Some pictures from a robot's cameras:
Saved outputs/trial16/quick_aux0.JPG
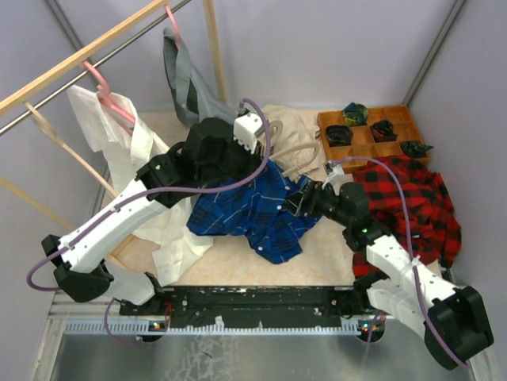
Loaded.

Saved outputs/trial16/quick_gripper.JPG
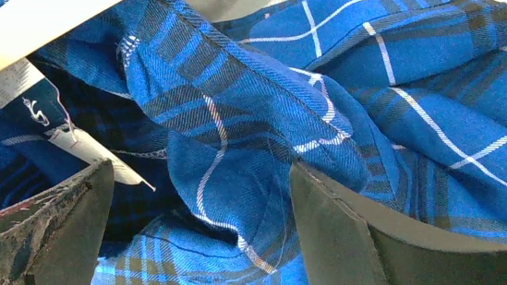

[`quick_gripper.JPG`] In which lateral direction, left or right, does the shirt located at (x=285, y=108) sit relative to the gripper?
The lateral correction needed for the shirt located at (x=285, y=108) is to the right.
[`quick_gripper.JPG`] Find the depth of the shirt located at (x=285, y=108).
Looking through the camera, the shirt located at (x=285, y=108) is about 13.0 centimeters away.
